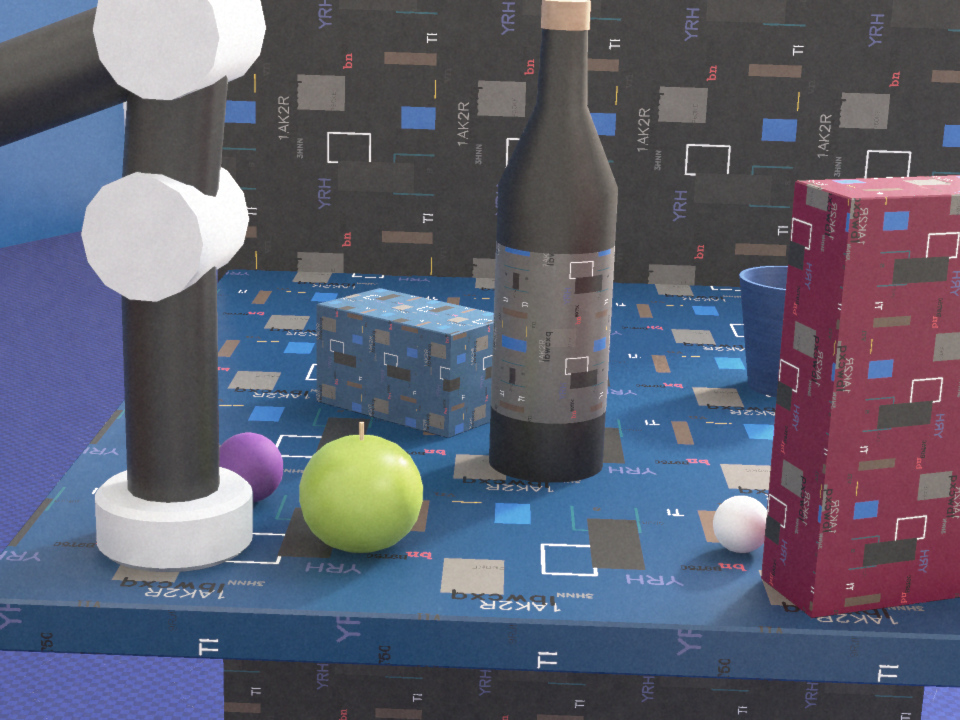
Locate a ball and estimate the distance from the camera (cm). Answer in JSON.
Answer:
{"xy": [253, 462], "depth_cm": 94.8}

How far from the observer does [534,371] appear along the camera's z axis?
100.2 cm

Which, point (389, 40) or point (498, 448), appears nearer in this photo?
point (498, 448)

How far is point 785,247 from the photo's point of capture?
5.124 ft

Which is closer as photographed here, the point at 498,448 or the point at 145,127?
the point at 145,127

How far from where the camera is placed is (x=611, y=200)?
0.989 metres

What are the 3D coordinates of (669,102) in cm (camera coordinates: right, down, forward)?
(18.2, -24.8, 152.6)

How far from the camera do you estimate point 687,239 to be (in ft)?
5.125

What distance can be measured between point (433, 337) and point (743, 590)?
12.43 inches

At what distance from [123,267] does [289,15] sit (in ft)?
2.427

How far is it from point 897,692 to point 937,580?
88.9 cm

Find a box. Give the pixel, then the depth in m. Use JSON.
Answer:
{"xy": [406, 360], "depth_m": 1.108}

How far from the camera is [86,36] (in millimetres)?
808

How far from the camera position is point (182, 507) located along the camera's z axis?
865mm

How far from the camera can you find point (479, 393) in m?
1.118

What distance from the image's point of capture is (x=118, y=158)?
5293 millimetres

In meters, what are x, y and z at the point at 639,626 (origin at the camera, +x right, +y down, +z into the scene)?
(0.083, 0.138, 0.823)

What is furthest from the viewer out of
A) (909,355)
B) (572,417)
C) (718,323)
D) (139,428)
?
(718,323)

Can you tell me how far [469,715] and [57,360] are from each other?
2299 millimetres
